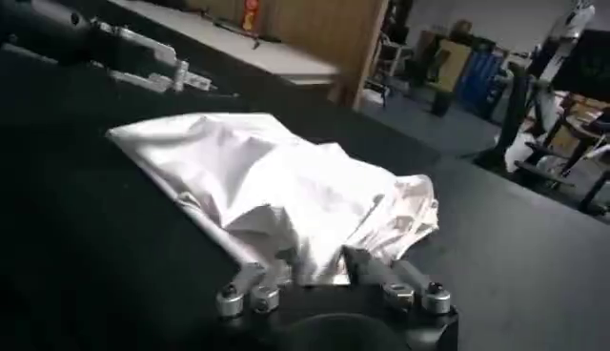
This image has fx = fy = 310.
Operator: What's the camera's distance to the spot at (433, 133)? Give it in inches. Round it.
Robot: about 165 in
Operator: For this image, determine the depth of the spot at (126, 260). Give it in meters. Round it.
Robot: about 0.21 m
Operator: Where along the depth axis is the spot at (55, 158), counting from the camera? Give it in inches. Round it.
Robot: about 11 in
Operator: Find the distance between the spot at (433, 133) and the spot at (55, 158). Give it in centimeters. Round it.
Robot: about 441 cm
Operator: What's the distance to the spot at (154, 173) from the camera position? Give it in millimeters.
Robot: about 293 mm
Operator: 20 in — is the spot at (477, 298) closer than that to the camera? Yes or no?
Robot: yes
